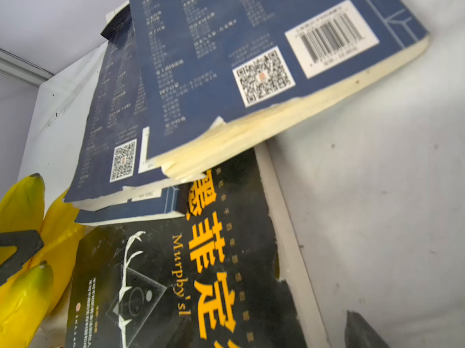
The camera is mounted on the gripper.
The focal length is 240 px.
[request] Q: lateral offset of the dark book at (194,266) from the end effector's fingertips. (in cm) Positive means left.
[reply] +3.7
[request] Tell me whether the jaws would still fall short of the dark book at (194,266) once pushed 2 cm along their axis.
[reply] yes
